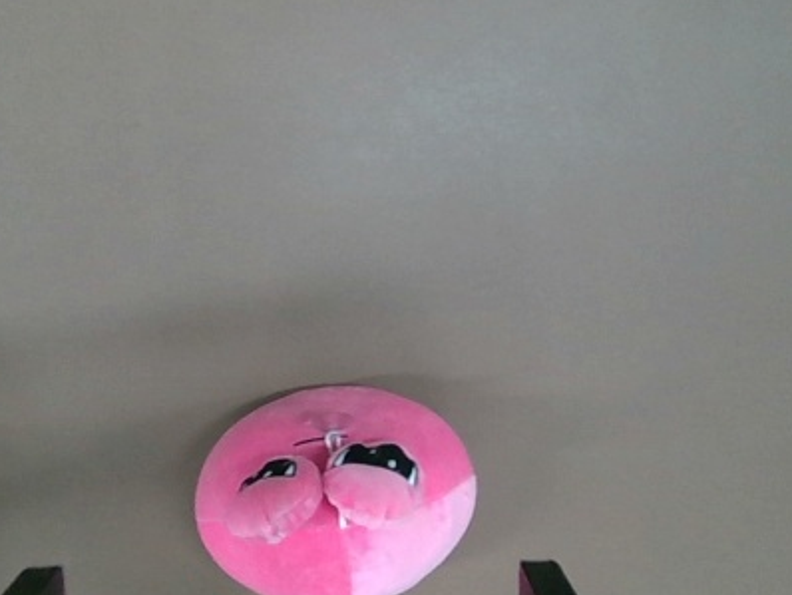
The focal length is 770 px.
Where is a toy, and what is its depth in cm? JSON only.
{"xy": [337, 492], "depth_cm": 42.8}
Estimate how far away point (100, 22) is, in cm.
56.2
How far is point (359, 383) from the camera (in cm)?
59.6
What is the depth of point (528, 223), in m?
0.580
